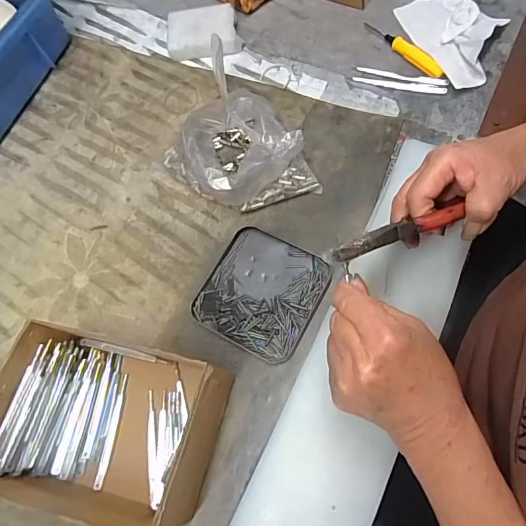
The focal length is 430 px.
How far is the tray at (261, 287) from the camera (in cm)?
39.2
